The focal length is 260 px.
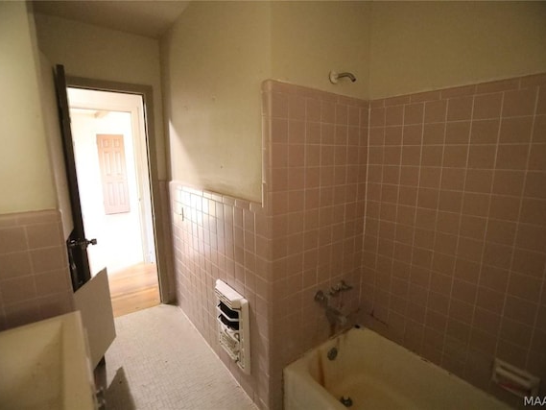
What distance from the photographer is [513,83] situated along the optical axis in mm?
997

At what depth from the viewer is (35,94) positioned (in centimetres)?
102

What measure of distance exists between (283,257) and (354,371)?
3.16 feet

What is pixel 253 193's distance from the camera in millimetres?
1275

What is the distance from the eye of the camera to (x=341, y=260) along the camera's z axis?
5.02 feet

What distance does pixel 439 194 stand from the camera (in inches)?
49.8

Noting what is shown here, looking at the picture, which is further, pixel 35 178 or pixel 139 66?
pixel 139 66

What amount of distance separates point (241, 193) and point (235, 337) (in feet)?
2.70

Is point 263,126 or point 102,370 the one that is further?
point 102,370

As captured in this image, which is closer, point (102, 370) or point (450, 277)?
point (450, 277)

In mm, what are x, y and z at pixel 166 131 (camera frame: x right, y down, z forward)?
(-914, -637, 2249)

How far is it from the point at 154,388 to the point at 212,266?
80cm

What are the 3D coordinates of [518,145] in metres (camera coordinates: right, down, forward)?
(1.00, -0.24, 1.01)

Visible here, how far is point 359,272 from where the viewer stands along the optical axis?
1664mm

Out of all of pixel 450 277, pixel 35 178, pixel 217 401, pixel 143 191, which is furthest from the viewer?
pixel 143 191

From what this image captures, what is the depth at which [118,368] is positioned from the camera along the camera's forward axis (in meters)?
1.76

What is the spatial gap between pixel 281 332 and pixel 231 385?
641 mm

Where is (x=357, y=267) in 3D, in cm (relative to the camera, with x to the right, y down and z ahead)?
(55, 40, 165)

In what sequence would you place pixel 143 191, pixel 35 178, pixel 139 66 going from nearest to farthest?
pixel 35 178 → pixel 139 66 → pixel 143 191

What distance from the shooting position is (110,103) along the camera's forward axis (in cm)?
273

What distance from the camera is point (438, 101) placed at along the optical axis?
122cm

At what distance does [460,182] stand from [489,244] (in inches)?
11.9

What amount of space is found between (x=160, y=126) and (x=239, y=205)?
4.60 ft
